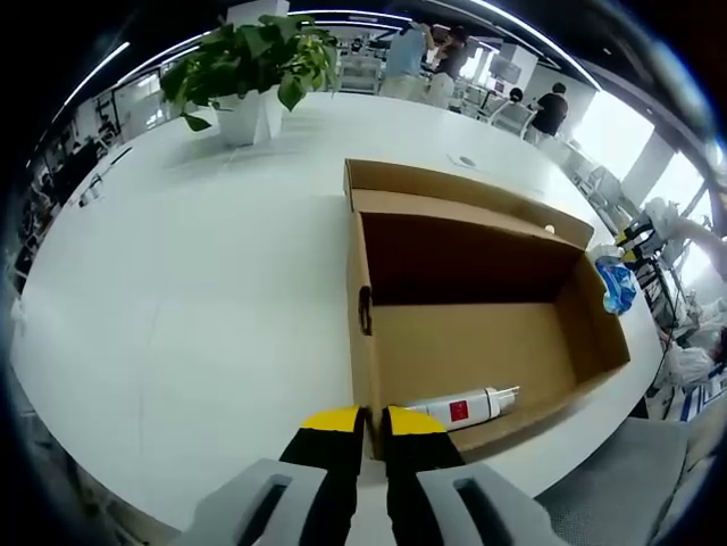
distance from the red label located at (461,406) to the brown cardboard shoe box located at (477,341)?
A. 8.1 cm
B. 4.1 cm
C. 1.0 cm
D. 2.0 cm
A
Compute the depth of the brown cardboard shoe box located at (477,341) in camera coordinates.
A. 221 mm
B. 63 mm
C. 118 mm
A
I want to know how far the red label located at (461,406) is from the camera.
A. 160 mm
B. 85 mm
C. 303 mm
A
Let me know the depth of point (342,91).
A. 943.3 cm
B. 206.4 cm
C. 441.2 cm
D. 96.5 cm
B
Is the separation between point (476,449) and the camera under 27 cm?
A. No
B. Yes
B
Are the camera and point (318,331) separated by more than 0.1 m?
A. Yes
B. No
A
